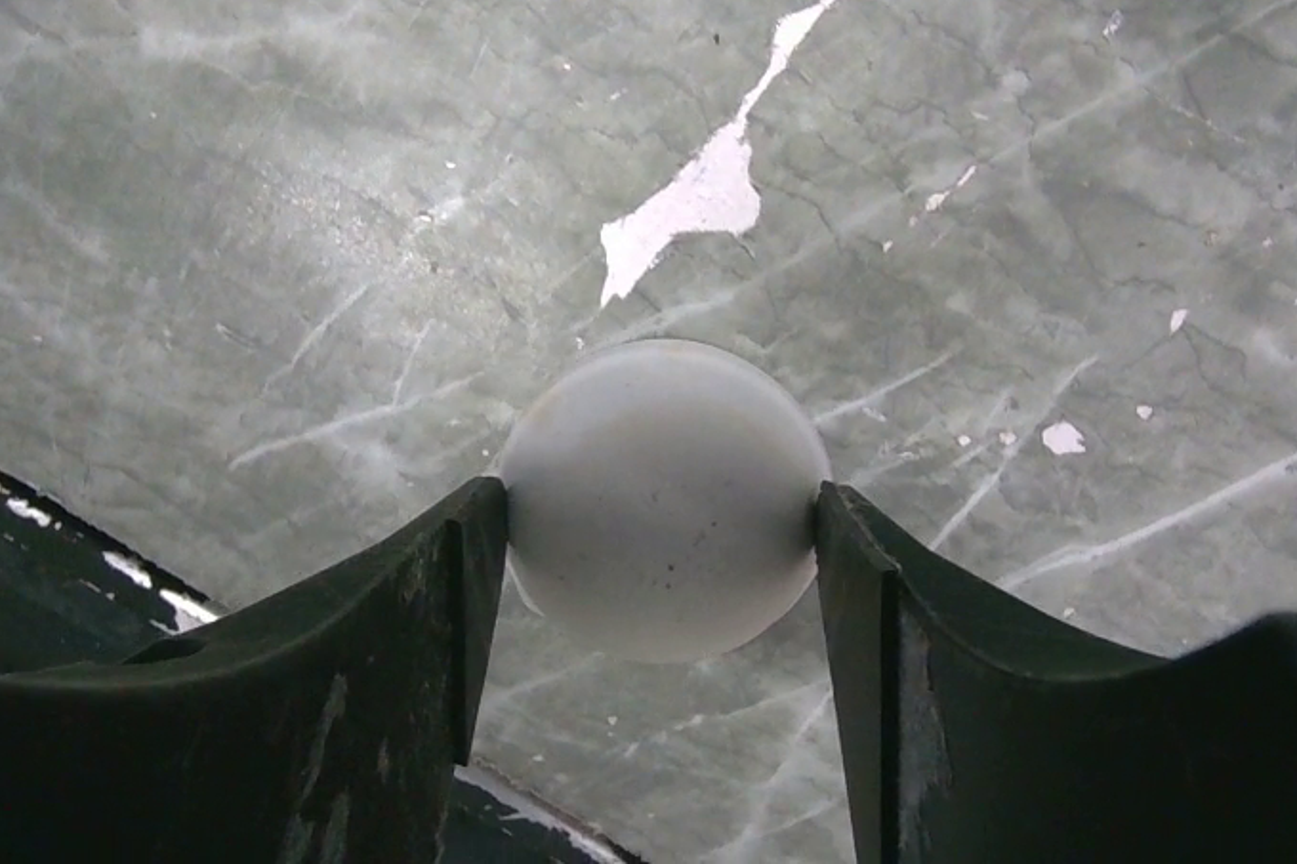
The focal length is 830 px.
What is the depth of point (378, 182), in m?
0.144
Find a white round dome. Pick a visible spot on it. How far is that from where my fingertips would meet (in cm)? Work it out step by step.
Where the fingertips would meet: pixel (665, 506), depth ≈ 14.9 cm
White round dome: pixel (662, 462), depth ≈ 14.5 cm
Forward = object depth − fingertip depth = 14.5 − 14.9 = -0.4 cm
Right of the fingertips ≈ 0.0 cm
Down from the fingertips ≈ -0.8 cm
Total distance = √(forward² + right² + down²) = √((-0.4)² + 0.0² + (-0.8)²) = 0.9 cm
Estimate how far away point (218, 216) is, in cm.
14.6
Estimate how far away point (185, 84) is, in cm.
13.9
